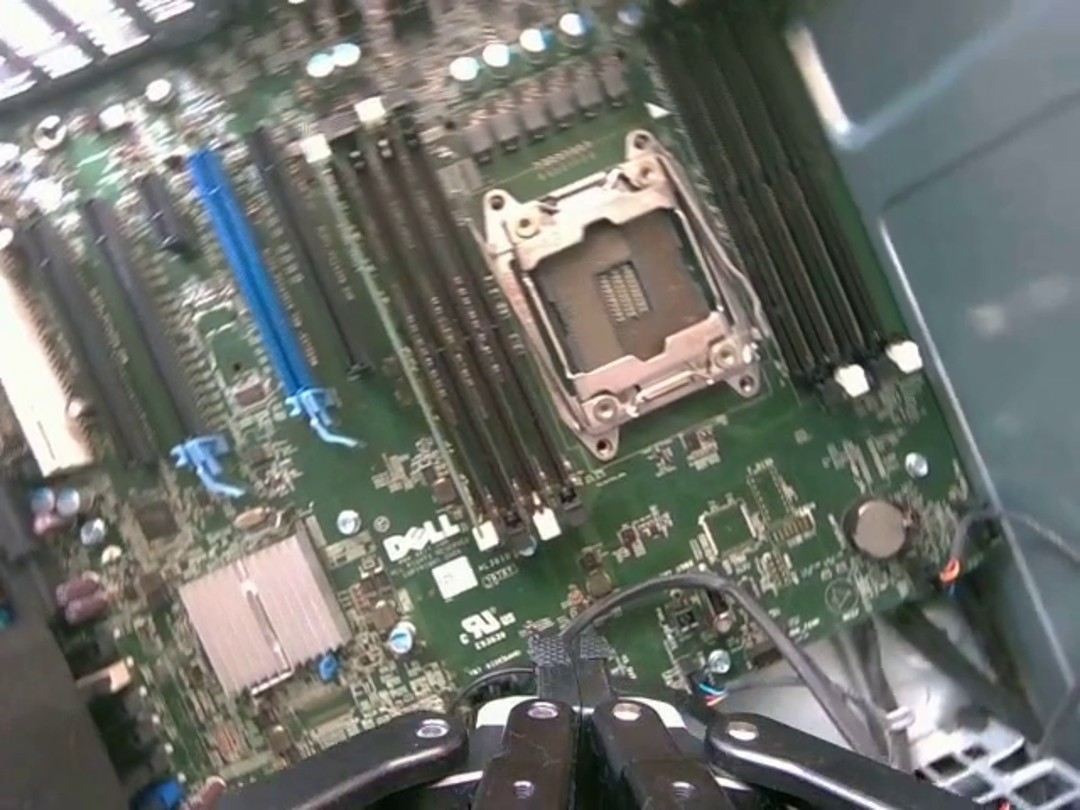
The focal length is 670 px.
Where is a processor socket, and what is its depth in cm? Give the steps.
Pixel: (620, 282)
Edges: (576, 183), (676, 399)
Size in the image = sqrt((676 - 576)**2 + (399 - 183)**2) = 238 px
Real size ~ 8.3 cm
Depth = focal length * real size / size in the image = 670 * 8.3 / 238 = 23.4 cm
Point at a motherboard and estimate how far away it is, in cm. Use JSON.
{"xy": [432, 321], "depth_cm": 23.1}
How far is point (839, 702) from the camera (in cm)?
18.2
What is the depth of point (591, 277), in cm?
23.3
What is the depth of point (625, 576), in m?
0.236
